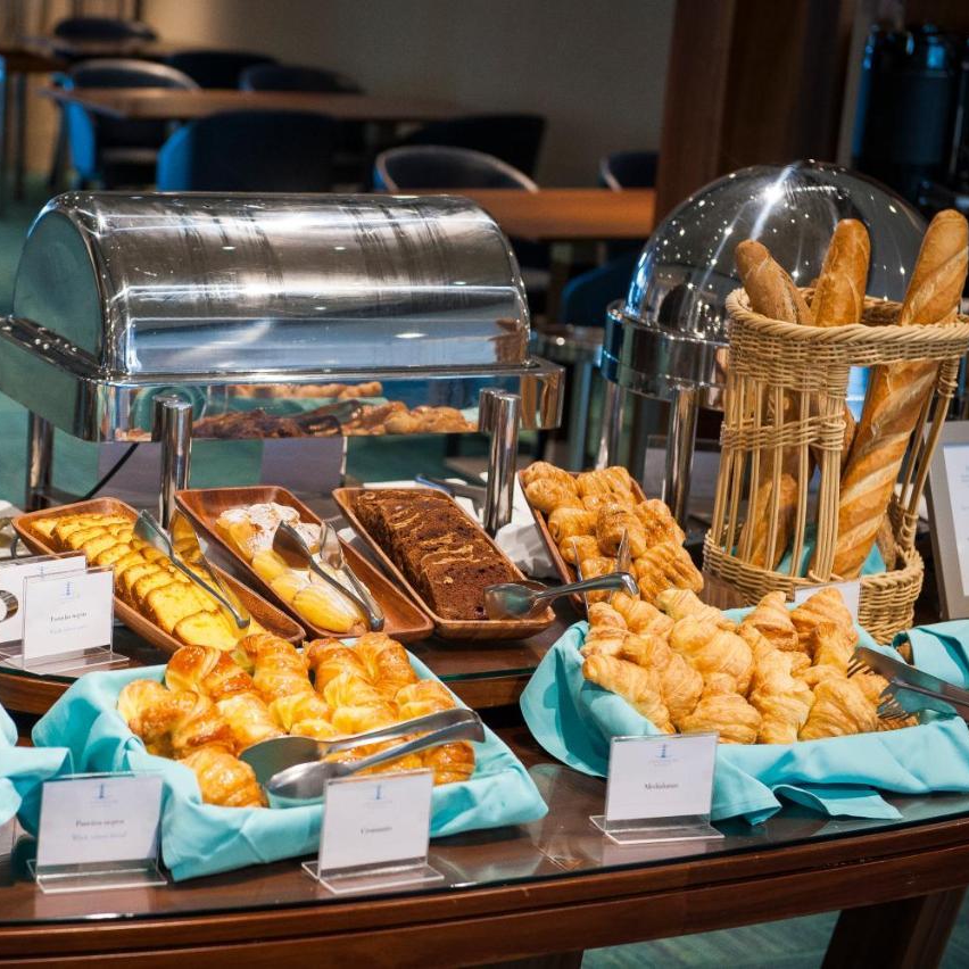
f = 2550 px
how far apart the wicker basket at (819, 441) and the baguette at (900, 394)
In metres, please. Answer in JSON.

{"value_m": 0.132}

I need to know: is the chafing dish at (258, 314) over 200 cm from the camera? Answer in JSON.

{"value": true}

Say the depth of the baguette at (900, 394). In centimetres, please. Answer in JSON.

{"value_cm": 259.6}

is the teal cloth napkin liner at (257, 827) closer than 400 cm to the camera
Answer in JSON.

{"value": true}

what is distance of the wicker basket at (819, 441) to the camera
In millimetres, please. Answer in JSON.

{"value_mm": 2521}

